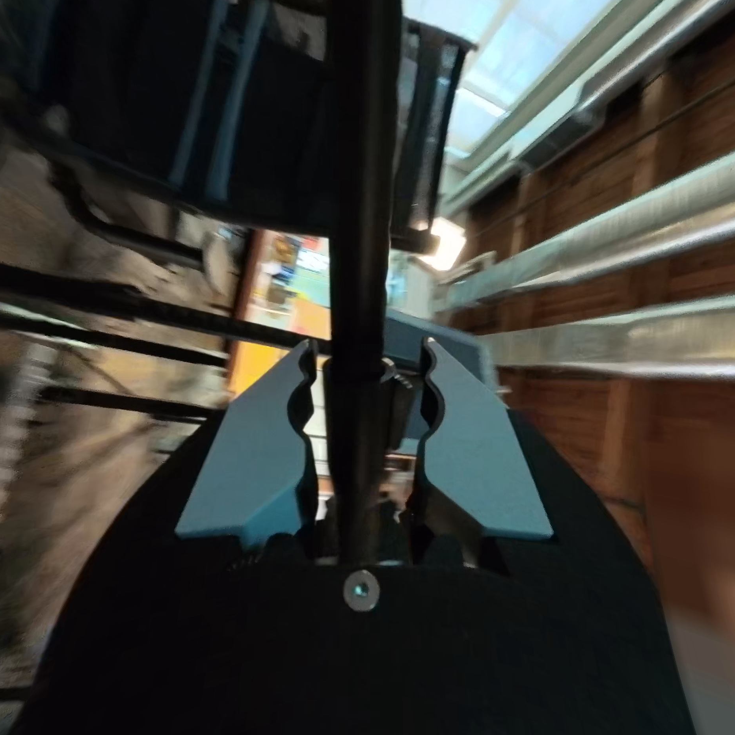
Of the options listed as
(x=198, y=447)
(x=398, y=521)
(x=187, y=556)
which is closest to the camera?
(x=187, y=556)

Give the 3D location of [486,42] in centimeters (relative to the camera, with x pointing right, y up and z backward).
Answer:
(112.9, 304.9, -301.1)

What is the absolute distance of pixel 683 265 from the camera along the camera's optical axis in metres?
2.285

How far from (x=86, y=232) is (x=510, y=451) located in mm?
1697

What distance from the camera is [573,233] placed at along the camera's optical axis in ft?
7.813

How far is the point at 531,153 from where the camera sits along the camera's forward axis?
299.0 centimetres

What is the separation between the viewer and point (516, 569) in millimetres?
56

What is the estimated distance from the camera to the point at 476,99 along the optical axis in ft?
11.658

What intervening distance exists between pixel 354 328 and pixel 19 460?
63.07 inches

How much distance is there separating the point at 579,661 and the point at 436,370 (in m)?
0.077

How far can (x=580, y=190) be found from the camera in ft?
10.598

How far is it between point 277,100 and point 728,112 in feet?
11.303

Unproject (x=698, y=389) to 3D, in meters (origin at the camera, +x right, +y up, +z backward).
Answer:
(2.198, -0.150, -2.067)

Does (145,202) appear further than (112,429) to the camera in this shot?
No

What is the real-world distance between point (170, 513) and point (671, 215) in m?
2.631

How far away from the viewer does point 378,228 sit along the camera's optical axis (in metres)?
0.107

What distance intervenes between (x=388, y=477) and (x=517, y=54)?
434.1cm

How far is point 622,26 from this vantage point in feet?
8.170

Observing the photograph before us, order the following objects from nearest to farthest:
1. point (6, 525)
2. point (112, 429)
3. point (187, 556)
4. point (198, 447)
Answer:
point (187, 556)
point (198, 447)
point (6, 525)
point (112, 429)

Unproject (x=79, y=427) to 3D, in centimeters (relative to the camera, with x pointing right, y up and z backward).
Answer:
(-131.3, -27.7, -146.7)

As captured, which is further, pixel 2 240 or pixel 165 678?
pixel 2 240

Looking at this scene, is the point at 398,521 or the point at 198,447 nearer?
the point at 198,447

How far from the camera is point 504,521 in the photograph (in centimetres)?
6.3
